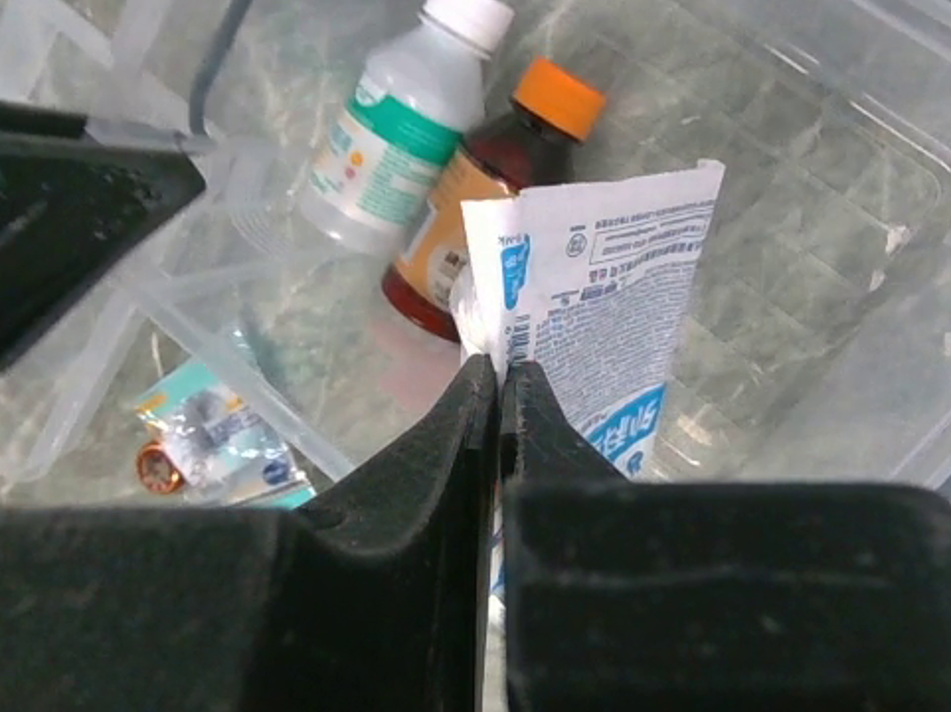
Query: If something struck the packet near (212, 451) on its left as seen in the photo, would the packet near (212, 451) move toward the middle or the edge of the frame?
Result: The middle.
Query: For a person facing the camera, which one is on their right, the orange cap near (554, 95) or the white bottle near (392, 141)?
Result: The white bottle.
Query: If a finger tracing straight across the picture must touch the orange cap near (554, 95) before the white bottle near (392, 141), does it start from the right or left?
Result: Right.
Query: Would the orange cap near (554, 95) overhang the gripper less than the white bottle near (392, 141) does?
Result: Yes.
